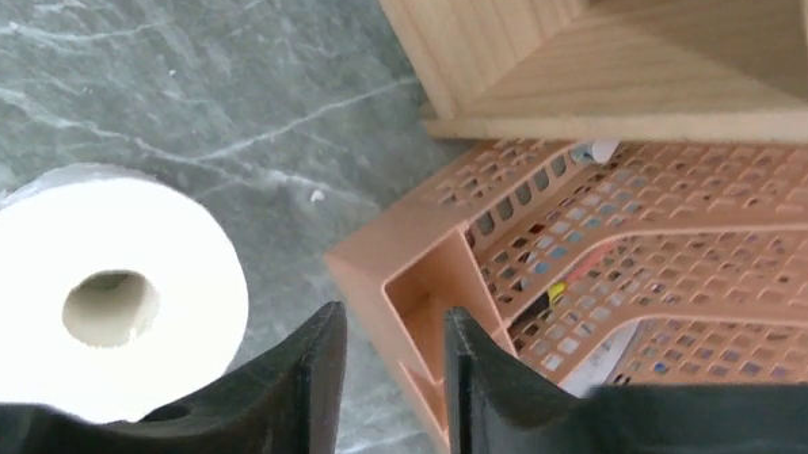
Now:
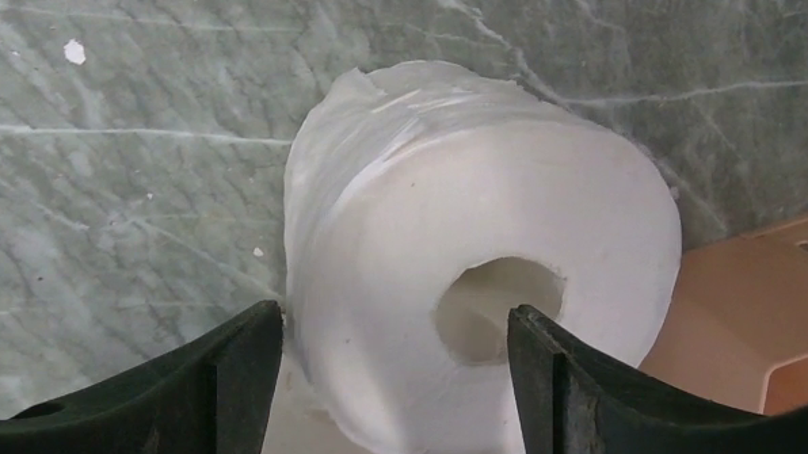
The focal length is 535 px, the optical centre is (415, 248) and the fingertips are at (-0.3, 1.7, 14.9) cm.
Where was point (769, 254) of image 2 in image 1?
[404, 212]
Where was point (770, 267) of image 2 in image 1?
[401, 221]
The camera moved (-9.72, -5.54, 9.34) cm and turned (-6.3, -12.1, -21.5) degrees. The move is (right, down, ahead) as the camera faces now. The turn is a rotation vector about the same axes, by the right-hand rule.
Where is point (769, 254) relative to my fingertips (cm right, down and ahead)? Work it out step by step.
Same point in image 1: (404, 212)
Lens distortion: small
Corrected for the turn = (404, 212) rotated by (6.3, 12.1, 21.5) degrees = (542, 172)
Parallax in x = 542 - 769 = -227 px
Pixels from centre = 542 - 415 = 127 px
Depth = (focal length × move right - pixels from centre × move ahead) / parallax = (535 × (-9.72) - 127 × 9.34) / (-227) = (-5200.2 - 1186.18) / (-227) = -6386.38 / (-227) = 28.1 cm
Right of the camera ≈ 18.8 cm
Down from the camera ≈ 0.3 cm
From the fingertips = (right, down, depth) - fingertips = (18.8, 0.3, 28.1) - (-0.3, 1.7, 14.9) = (19.1, -1.4, 13.2) cm
Would the fingertips close on that exact spot? no
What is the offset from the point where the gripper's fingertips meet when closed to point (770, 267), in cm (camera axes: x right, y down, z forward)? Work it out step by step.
Same point in image 1: (401, 221)
Lens distortion: small
Corrected for the turn = (401, 221) rotated by (6.3, 12.1, 21.5) degrees = (536, 180)
Parallax in x = 536 - 770 = -234 px
Pixels from centre = 536 - 415 = 121 px
Depth = (focal length × move right - pixels from centre × move ahead) / parallax = (535 × (-9.72) - 121 × 9.34) / (-234) = (-5200.2 - 1130.14) / (-234) = -6330.34 / (-234) = 27.1 cm
Right of the camera ≈ 18.2 cm
Down from the camera ≈ 1.0 cm
From the fingertips = (right, down, depth) - fingertips = (18.2, 1.0, 27.1) - (-0.3, 1.7, 14.9) = (18.5, -0.7, 12.2) cm
Would the fingertips close on that exact spot? no
